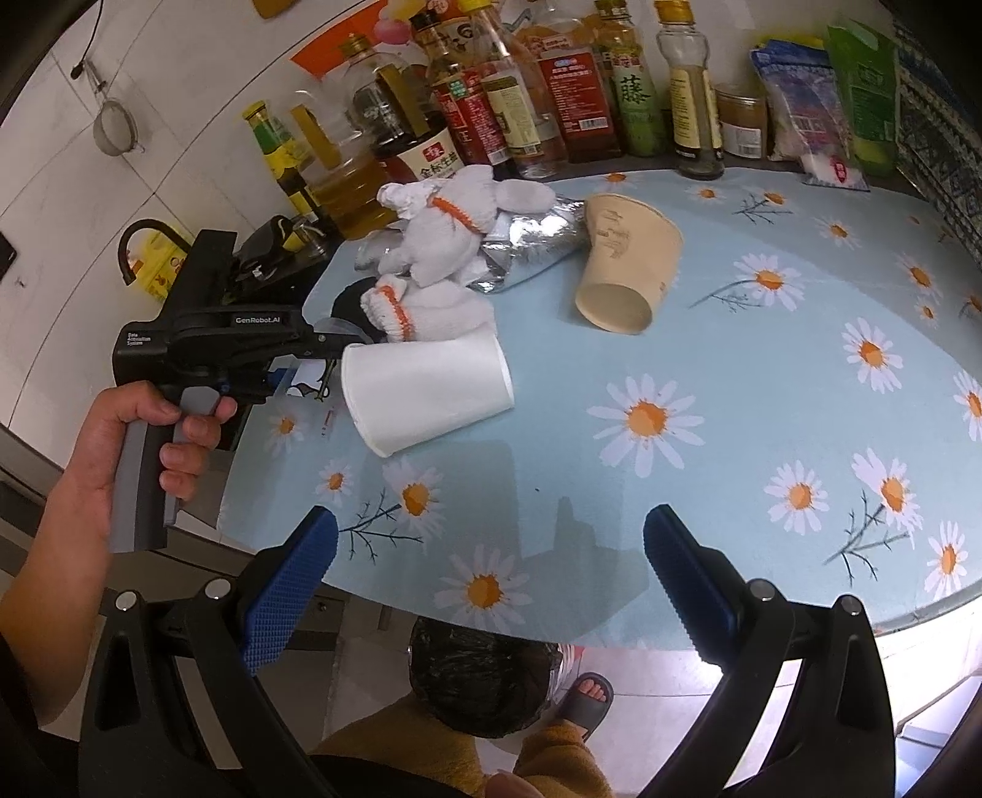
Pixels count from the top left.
Supposing the image were spun a quarter turn twice, would the white paper cup at x=410, y=391 lie to the left or right of the brown paper cup at x=632, y=264?
(A) right
(B) left
Answer:
(A)
If the brown paper cup at x=632, y=264 were packed so it is in the same image column as the white paper cup at x=410, y=391, would that mean pushing it right?
(A) no
(B) yes
Answer:
(A)
In standard image coordinates, where y grows downward, which of the white paper cup at x=410, y=391 or the brown paper cup at x=632, y=264 has the smaller y value?
(A) the white paper cup
(B) the brown paper cup
Answer:
(B)
